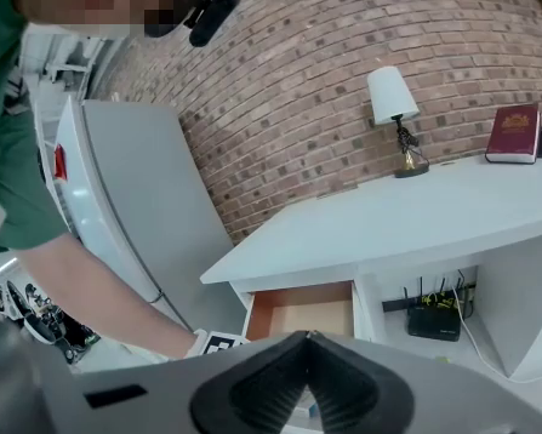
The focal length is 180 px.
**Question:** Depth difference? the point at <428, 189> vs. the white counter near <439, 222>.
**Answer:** I'd say 5.3 inches.

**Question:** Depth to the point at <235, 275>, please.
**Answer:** Estimated at 14.0 inches.

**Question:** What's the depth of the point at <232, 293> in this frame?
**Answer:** Roughly 36.7 inches.

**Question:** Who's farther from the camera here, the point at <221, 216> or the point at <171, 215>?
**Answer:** The point at <221, 216> is the farther one.

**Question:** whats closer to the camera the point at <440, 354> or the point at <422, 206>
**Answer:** The point at <422, 206> is the nearer one.

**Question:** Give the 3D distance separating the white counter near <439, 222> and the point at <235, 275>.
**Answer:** approx 14.9 inches

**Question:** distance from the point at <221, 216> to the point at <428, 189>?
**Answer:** Best guess: 40.7 inches.

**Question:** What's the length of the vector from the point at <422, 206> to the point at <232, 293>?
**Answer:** Straight line: 36.7 inches.

